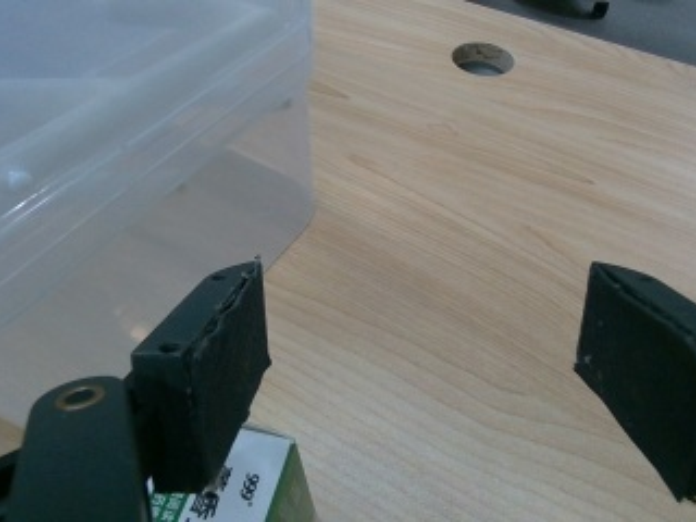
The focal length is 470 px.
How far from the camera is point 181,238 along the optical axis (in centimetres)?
18.4

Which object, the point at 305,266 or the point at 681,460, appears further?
the point at 305,266

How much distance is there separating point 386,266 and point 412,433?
0.088 meters

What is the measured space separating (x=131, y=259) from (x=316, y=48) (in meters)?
0.280

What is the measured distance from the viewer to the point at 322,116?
1.080ft

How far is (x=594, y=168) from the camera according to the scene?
29.2cm

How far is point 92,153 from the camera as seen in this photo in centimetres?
13.6

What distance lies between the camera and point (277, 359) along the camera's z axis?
0.719ft

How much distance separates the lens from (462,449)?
0.192 metres

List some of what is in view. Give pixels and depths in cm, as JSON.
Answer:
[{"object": "box", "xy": [85, 140], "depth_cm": 13.5}]

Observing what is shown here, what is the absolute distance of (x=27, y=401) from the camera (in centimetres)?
16.5

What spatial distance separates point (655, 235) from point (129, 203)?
266mm

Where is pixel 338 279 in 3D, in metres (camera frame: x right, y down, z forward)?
(-0.004, 0.010, 0.245)

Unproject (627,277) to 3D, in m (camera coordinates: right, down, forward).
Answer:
(0.053, 0.003, 0.085)

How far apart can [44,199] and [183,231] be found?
0.192ft

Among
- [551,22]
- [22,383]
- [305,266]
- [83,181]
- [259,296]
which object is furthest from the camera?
[551,22]

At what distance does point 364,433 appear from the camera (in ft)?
0.647

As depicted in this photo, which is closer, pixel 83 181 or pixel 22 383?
pixel 83 181
